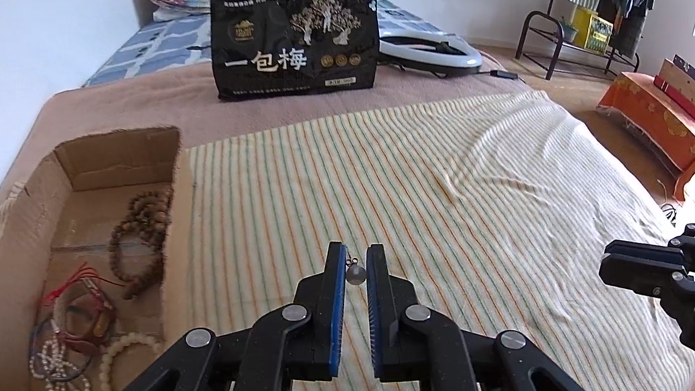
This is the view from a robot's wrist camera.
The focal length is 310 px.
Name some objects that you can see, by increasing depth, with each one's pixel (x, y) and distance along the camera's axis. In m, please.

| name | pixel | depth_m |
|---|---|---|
| brown wooden bead bracelet | [146, 217] | 0.220 |
| white ring light | [471, 59] | 0.524 |
| yellow box | [594, 33] | 1.521 |

